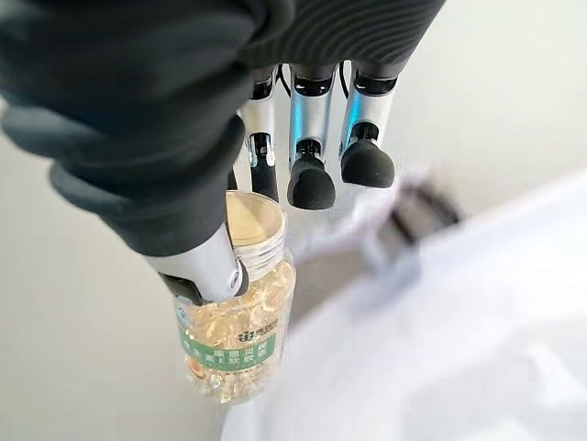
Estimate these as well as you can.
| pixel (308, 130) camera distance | 0.14m |
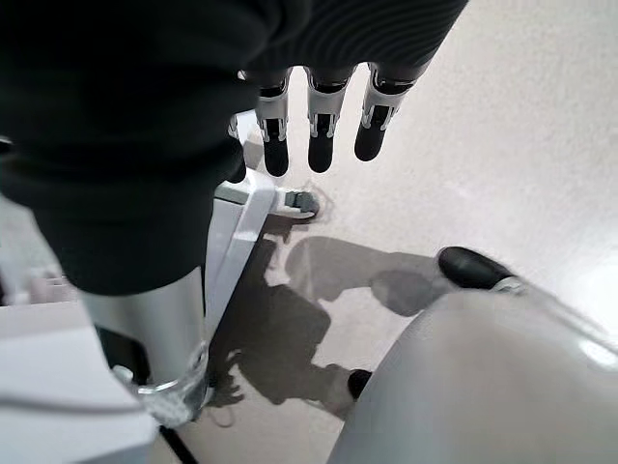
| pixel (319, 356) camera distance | 0.71m |
